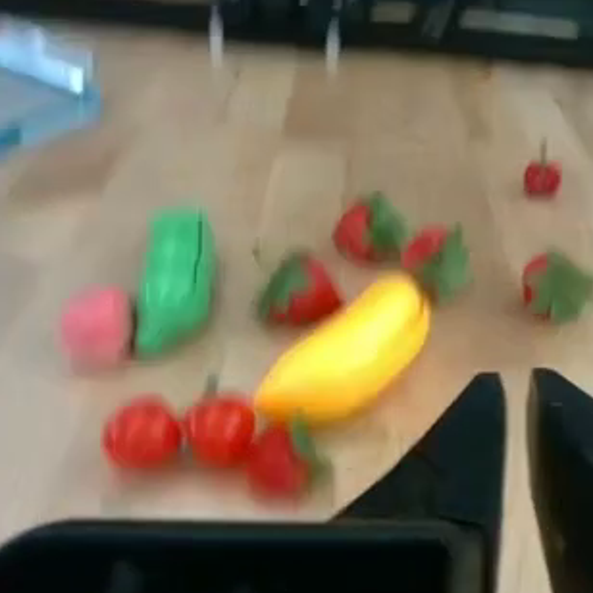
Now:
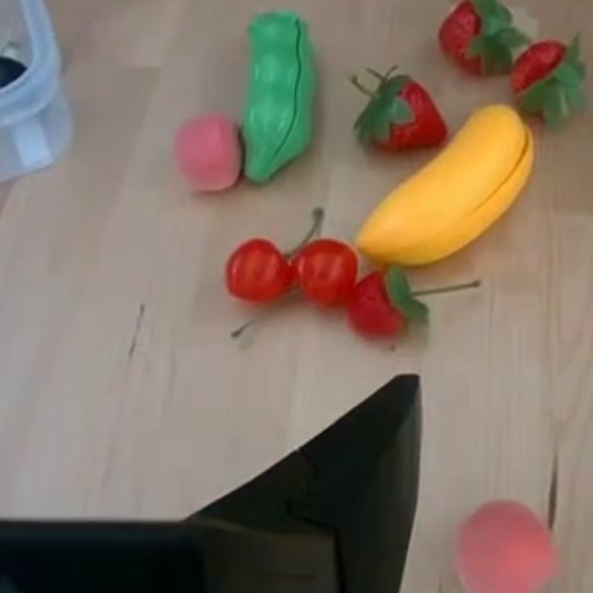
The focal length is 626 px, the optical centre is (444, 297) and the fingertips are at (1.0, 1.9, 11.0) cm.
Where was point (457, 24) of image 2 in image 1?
[350, 217]
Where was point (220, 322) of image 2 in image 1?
[89, 494]
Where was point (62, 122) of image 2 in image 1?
out of view
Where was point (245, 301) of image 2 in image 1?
[124, 467]
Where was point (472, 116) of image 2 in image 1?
[368, 285]
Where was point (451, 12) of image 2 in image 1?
[344, 209]
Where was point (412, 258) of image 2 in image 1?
[313, 414]
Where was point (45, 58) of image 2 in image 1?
out of view
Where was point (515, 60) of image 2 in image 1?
[404, 248]
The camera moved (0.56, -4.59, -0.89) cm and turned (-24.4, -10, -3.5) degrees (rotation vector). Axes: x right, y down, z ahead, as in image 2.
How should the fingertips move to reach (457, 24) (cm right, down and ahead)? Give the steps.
Same point in image 1: (350, 217)
Lens distortion: small
Corrected for the turn = (350, 217) rotated by (24.4, 10, 3.5) degrees = (470, -90)
Disparity in y = -90 − 24 = -114 px
Pixels from centre = -90 − 297 = -387 px
Depth = (focal length × move down − pixels from centre × move ahead) / disparity = (626 × (-4.59) − (-387) × (-0.89)) / (-114) = (-2873.34 − 344.43) / (-114) = -3217.77 / (-114) = 28.2 cm
Right of the camera = (x − centre x) × depth / focal length = (457 − 444) × 28.2 / 626 = 0.6 cm
Down from the camera = (y − centre y) × depth / focal length = (24 − 297) × 28.2 / 626 = -12.3 cm
From the fingertips = (right, down, depth) − fingertips = (0.6, -12.3, 28.2) − (1.0, 1.9, 11.0) = (-0.4, -14.2, 17.2) cm
If I closed now, would that point be between the fingertips? no
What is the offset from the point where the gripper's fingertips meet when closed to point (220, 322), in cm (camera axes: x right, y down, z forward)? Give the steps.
Same point in image 1: (89, 494)
Lens distortion: small
Corrected for the turn = (89, 494) rotated by (24.4, 10, 3.5) degrees = (229, 200)
Disparity in y = 200 − 322 = -122 px
Pixels from centre = 200 − 297 = -97 px
Depth = (focal length × move down − pixels from centre × move ahead) / disparity = (626 × (-4.59) − (-97) × (-0.89)) / (-122) = (-2873.34 − 86.33) / (-122) = -2959.67 / (-122) = 24.3 cm
Right of the camera = (x − centre x) × depth / focal length = (220 − 444) × 24.3 / 626 = -8.7 cm
Down from the camera = (y − centre y) × depth / focal length = (322 − 297) × 24.3 / 626 = 1.0 cm
From the fingertips = (right, down, depth) − fingertips = (-8.7, 1.0, 24.3) − (1.0, 1.9, 11.0) = (-9.7, -0.9, 13.3) cm
If I closed now, would that point be between the fingertips? no
